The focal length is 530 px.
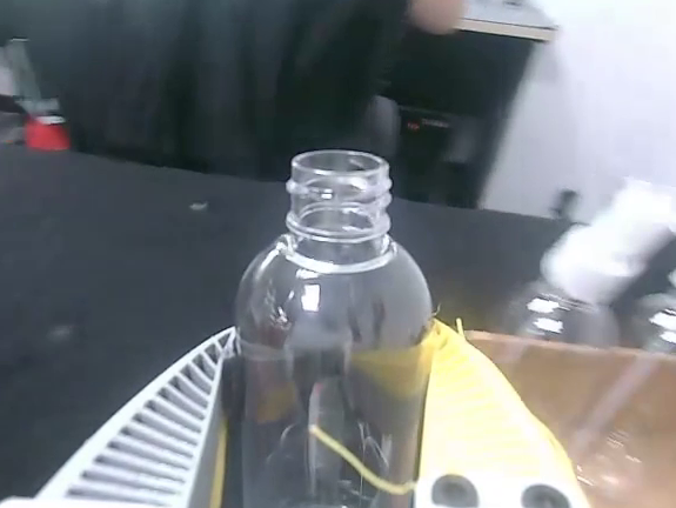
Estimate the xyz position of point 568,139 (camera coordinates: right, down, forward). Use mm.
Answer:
(724, -361, 1711)

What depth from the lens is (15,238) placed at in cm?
36.3

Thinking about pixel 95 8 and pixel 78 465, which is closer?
pixel 78 465

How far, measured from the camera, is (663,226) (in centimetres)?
17.6

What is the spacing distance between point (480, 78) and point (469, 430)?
5.036 feet

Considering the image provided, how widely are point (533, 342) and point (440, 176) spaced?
4.655 feet

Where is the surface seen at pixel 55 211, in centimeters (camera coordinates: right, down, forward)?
(-21.2, -3.2, 39.6)

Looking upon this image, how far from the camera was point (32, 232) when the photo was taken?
1.215 feet

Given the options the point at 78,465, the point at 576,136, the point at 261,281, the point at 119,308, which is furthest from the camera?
the point at 576,136

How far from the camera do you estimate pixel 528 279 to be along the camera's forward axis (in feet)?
1.293

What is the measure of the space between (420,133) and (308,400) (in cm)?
155.4

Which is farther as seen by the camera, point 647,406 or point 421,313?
point 647,406

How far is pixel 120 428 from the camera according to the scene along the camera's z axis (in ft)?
0.292

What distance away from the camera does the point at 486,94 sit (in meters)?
1.520

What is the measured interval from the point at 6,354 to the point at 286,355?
0.799 ft

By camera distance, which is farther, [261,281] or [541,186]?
[541,186]

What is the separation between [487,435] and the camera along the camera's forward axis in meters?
0.091

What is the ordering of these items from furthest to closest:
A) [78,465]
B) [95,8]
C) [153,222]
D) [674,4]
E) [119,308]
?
1. [674,4]
2. [95,8]
3. [153,222]
4. [119,308]
5. [78,465]

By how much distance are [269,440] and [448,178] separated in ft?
5.071

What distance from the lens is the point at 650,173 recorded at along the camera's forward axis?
1.540 m

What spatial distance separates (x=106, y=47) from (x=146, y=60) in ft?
0.151

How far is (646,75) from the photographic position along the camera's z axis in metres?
1.508

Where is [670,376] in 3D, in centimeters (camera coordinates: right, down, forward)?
(14.1, 5.2, 23.3)
